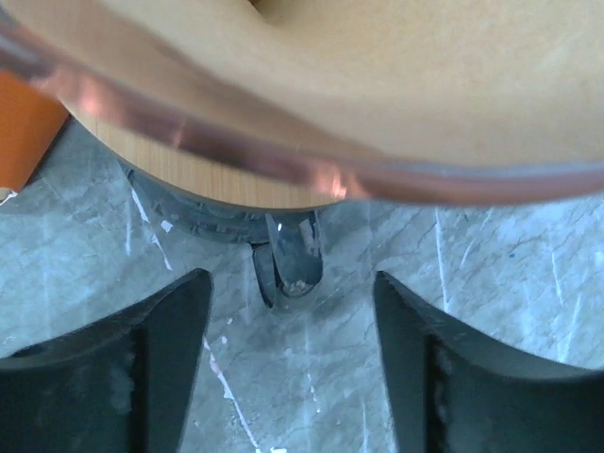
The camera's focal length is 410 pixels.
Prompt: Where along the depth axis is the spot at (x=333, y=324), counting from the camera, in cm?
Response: About 20.6 centimetres from the camera.

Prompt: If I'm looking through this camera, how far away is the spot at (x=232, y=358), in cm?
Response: 19.3 centimetres, roughly.

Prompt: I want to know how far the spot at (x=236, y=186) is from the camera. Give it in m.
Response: The camera is 0.092 metres from the spot at (x=236, y=186).

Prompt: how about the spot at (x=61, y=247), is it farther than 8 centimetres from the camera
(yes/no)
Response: yes

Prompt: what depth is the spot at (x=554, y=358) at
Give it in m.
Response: 0.234 metres, roughly.

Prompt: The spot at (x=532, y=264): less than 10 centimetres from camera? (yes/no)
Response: no

